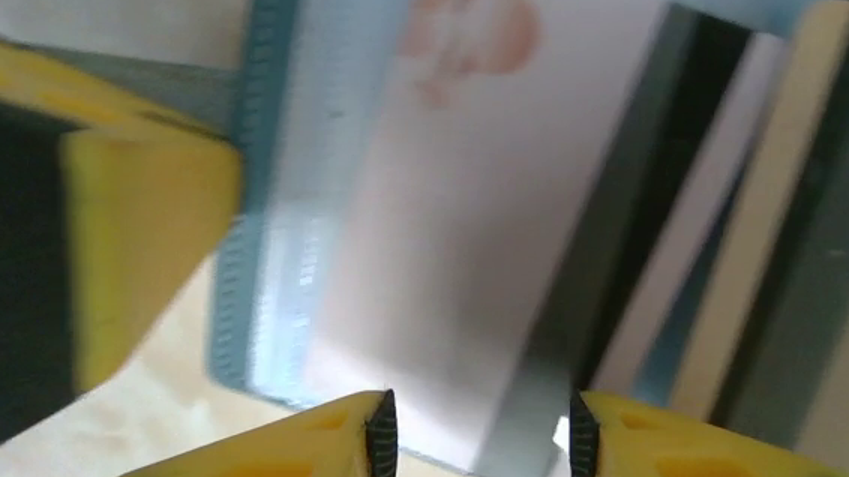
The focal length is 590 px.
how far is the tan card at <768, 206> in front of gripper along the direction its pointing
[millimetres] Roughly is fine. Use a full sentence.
The approach-axis offset between the TCP and the tan card at <768, 206> is 5 mm.
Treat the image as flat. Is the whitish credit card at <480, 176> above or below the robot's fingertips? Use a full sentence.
The whitish credit card at <480, 176> appears above the robot's fingertips in the image.
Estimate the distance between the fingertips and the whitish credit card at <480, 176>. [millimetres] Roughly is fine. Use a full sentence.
Measured from the fingertips, the whitish credit card at <480, 176> is 39 mm away.
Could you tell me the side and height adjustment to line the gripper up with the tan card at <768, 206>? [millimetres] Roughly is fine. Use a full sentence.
You point straight at the tan card at <768, 206> after moving 40 mm to the right and 35 mm up.
